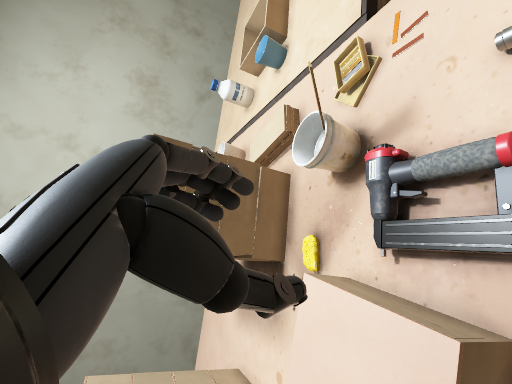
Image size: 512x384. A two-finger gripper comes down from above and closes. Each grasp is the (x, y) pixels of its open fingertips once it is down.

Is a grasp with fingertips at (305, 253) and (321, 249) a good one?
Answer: Yes

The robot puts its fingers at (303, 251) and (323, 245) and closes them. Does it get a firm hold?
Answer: Yes

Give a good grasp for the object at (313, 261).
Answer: [[313, 234], [313, 274]]

